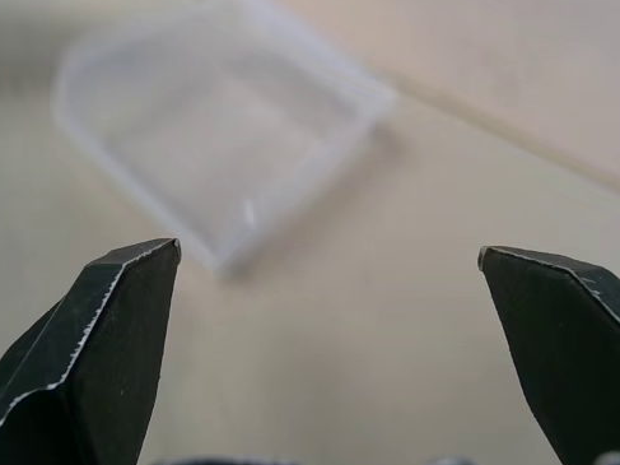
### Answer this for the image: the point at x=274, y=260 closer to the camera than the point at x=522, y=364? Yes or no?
No

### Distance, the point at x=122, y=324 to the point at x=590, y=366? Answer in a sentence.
The point at x=122, y=324 and the point at x=590, y=366 are 66 mm apart.

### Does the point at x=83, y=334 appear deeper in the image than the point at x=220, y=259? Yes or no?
No

